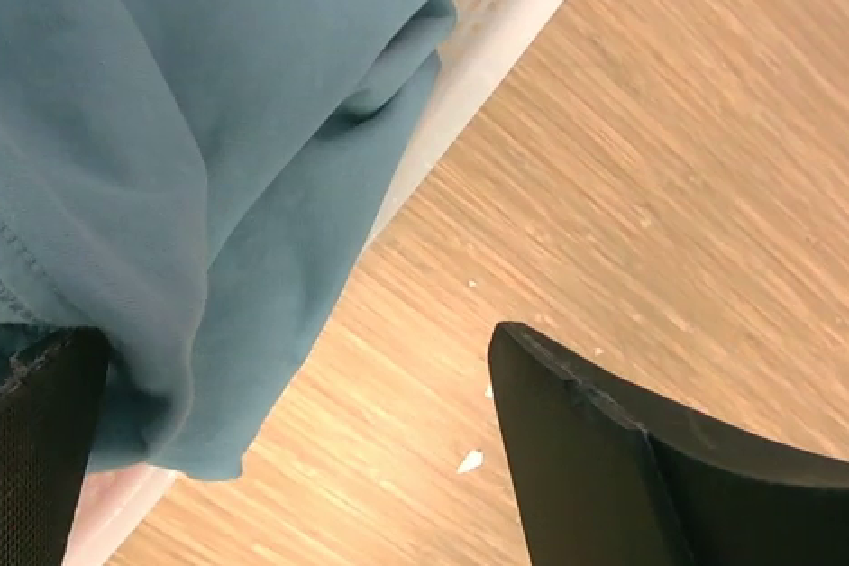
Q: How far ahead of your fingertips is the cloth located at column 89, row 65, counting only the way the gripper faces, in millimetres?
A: 53 millimetres.
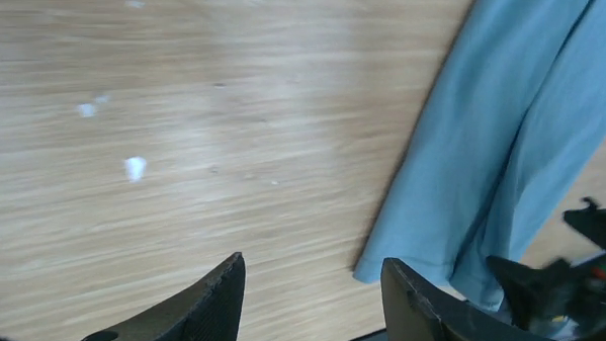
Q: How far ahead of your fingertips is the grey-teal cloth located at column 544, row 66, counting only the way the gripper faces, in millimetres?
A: 222 millimetres.
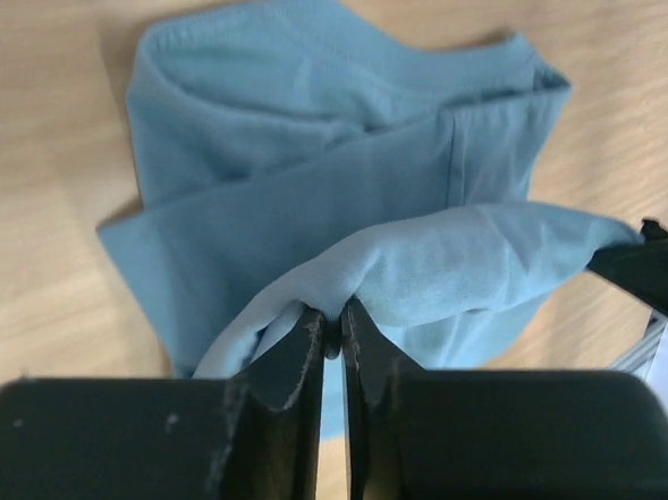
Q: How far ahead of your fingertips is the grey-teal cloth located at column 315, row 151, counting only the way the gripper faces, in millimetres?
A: 105 millimetres.
